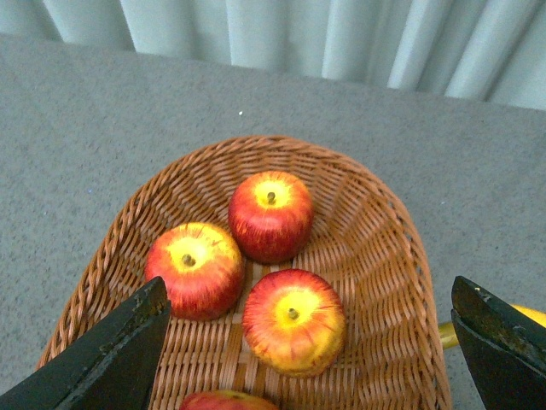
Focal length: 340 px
A gripper closing on the apple at (294, 330) needs an opening of about 6.7 centimetres.
From the lens, the apple at (294, 330) is about 20.6 centimetres away.
The vector from the wicker basket at (364, 248) to the apple at (294, 330) has a length of 11.4 centimetres.
